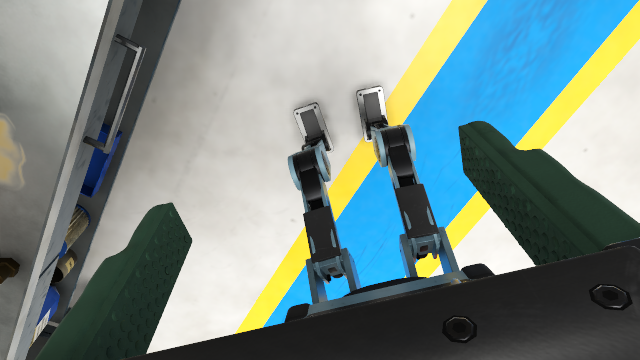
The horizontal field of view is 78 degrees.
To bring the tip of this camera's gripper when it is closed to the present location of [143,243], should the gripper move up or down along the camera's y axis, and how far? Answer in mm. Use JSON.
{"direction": "down", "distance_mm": 18}

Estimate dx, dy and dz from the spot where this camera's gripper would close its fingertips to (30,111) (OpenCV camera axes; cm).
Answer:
(-37.2, -9.1, 35.6)

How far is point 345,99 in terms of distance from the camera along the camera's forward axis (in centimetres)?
138.6

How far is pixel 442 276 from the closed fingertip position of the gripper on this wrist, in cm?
54.7

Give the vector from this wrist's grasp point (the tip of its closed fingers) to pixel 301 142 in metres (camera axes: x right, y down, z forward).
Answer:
(-0.067, -0.141, 1.305)

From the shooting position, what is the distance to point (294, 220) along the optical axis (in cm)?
162.0

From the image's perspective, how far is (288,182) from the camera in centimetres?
153.5

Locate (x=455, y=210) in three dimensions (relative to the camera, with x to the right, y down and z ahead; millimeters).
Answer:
(558, 125, 1622)

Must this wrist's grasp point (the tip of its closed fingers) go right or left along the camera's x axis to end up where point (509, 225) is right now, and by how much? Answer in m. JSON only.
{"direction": "right", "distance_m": 0.057}

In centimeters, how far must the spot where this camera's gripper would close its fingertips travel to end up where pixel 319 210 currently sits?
74.7

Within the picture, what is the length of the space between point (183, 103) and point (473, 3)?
1.014 meters

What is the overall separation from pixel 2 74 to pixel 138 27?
0.655 meters

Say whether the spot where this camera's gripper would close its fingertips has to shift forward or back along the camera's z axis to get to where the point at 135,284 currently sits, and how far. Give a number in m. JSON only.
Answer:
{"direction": "back", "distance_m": 0.035}

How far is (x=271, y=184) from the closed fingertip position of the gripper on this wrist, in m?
1.397

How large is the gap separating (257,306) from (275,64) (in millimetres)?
1115

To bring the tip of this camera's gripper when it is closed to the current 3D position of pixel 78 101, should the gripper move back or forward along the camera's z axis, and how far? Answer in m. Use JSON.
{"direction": "forward", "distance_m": 0.352}

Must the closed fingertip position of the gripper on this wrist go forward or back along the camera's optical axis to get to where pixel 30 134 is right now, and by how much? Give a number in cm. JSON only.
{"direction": "forward", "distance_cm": 37.0}

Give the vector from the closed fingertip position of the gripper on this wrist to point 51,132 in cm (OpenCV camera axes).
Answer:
(-35.5, -6.6, 37.0)

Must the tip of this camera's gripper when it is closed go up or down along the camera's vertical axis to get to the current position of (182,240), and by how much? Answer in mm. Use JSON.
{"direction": "down", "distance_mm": 21}

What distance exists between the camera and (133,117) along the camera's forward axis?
3.890 feet
